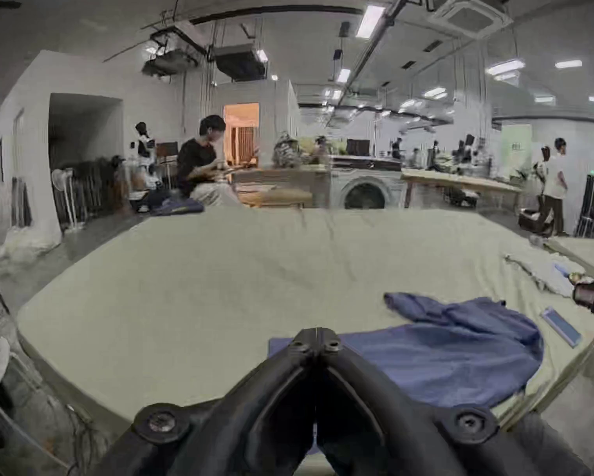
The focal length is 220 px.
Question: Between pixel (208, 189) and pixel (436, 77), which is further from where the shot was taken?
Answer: pixel (436, 77)

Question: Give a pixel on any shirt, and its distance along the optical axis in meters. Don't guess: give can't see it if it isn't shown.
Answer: (446, 352), 0.31 m

